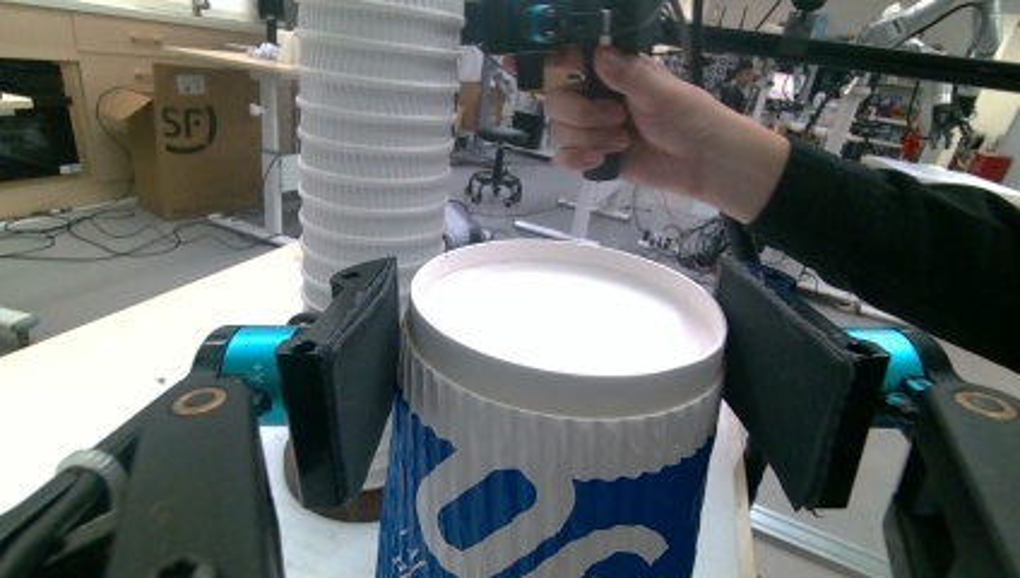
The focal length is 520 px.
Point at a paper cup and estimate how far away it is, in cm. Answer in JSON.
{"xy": [556, 410], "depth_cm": 7.3}
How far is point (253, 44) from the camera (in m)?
2.821
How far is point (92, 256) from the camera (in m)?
1.899
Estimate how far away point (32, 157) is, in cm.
213.1
